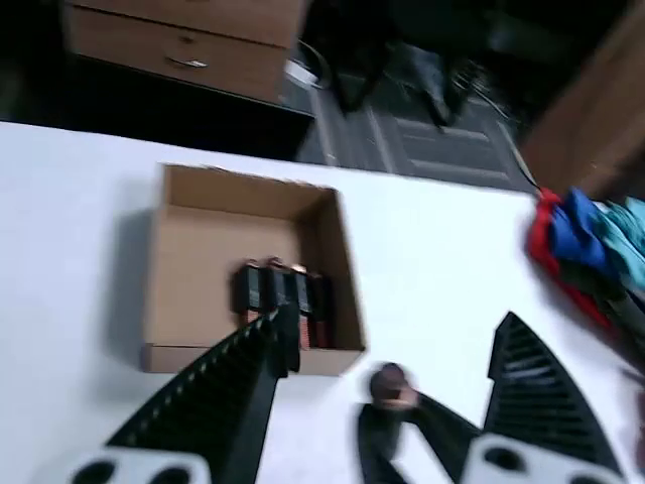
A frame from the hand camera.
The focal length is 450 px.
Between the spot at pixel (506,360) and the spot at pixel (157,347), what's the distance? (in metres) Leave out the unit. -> 0.237
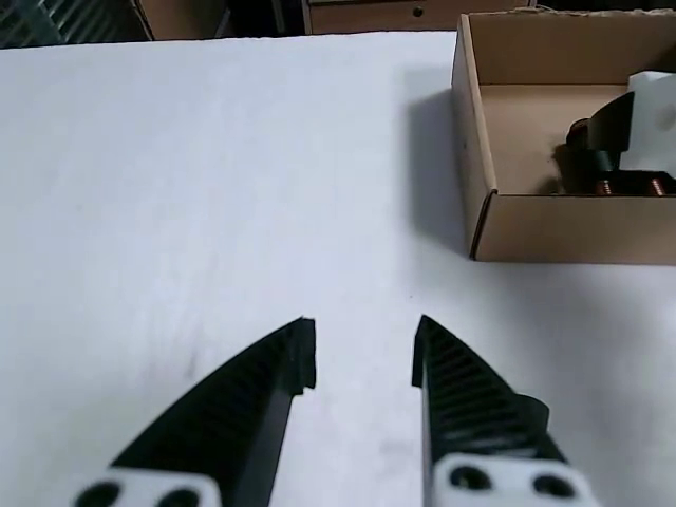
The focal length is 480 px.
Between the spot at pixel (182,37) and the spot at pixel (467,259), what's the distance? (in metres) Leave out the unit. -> 1.040
